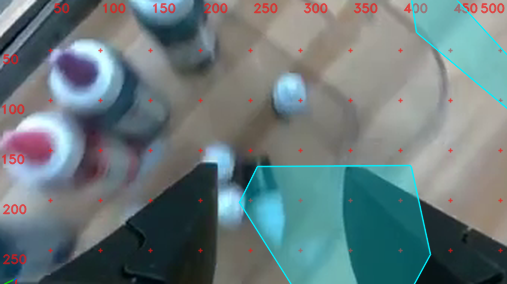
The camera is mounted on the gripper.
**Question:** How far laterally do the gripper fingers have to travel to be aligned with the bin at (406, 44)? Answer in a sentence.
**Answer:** To line the gripper up with the bin at (406, 44), it needs to move 88mm to the right.

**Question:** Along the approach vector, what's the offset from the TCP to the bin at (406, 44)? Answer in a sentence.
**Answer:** Only counting the approach direction, the bin at (406, 44) is forward of the fingertip plane by 196mm.

